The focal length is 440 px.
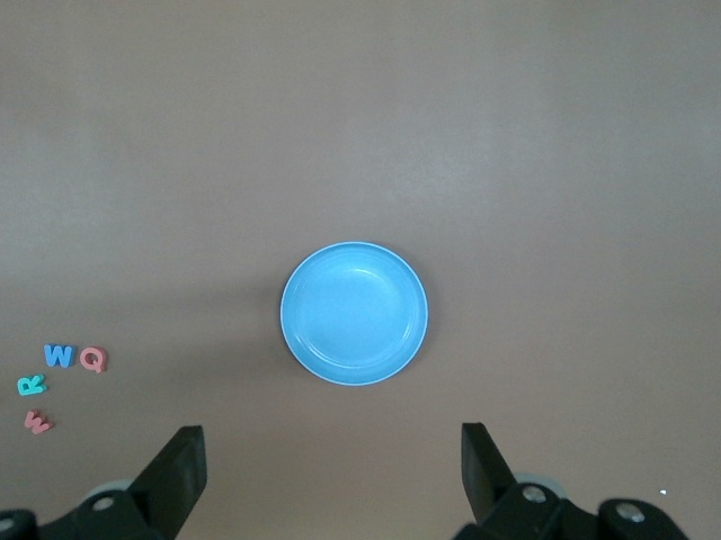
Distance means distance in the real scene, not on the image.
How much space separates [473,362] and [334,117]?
0.387 meters

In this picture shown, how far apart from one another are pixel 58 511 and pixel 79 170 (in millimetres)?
505

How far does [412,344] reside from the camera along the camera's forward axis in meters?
0.597

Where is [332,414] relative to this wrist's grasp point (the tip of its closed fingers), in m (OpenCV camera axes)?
(-0.033, 0.146, 0.462)

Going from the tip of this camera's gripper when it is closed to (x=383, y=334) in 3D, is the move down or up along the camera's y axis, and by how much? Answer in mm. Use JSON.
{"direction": "down", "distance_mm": 27}

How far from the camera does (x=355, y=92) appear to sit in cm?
57.1

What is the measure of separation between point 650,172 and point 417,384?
0.428 meters

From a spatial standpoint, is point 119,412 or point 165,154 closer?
point 165,154

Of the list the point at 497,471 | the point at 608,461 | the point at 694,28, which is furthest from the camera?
the point at 608,461

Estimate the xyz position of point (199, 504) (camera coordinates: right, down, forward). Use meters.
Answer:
(-0.243, 0.347, 0.644)

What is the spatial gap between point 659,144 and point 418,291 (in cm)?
37.7

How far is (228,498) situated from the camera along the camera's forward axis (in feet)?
2.107

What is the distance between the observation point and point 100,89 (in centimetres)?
57.3

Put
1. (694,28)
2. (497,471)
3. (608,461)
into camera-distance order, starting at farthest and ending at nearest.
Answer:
(608,461) > (694,28) > (497,471)

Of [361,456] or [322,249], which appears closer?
[322,249]

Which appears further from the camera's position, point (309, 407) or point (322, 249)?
point (309, 407)

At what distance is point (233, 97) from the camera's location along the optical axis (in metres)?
0.573

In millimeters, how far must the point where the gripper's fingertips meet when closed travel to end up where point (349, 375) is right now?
446

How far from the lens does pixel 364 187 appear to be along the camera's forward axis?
586 mm

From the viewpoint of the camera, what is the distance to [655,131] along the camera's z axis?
57.4cm

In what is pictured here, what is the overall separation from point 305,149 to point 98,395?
46.1cm

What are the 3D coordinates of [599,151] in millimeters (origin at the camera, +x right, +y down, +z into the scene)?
(316, -161, 578)

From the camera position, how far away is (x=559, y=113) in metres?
0.572

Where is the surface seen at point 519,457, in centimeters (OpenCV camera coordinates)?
(22.8, 27.0, 63.0)

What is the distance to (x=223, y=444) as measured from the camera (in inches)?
24.89

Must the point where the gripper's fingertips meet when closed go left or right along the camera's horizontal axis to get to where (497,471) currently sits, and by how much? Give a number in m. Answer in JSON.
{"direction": "right", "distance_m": 0.046}

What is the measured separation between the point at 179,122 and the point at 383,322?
38.4 centimetres
